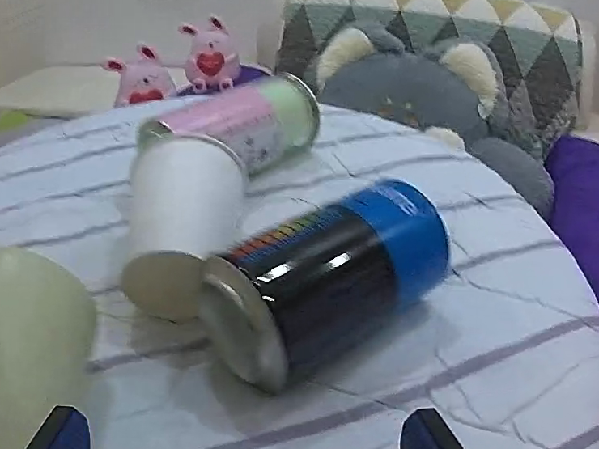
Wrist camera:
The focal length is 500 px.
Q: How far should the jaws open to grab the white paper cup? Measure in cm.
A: 5.5
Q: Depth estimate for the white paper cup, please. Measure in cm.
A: 25.3
